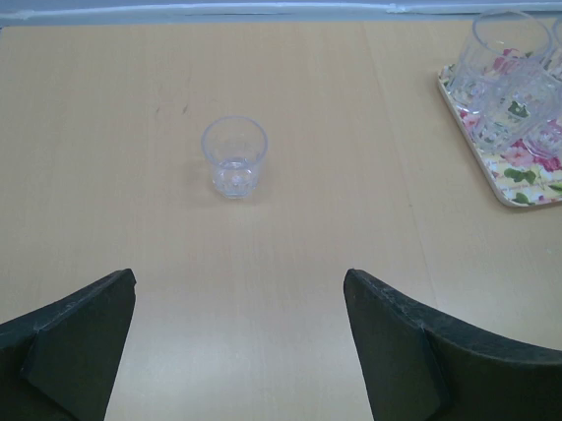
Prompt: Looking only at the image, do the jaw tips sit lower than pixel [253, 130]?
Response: Yes.

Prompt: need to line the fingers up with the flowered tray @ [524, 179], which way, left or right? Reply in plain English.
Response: Aligning the TCP with the flowered tray requires a shift to the right.

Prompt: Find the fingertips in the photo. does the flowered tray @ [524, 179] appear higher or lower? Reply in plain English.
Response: In the photo, the flowered tray @ [524, 179] appears higher than the fingertips.

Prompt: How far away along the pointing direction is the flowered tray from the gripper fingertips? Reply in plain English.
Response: The forward distance from the fingertips along the approach axis to the flowered tray is 9.7 inches.

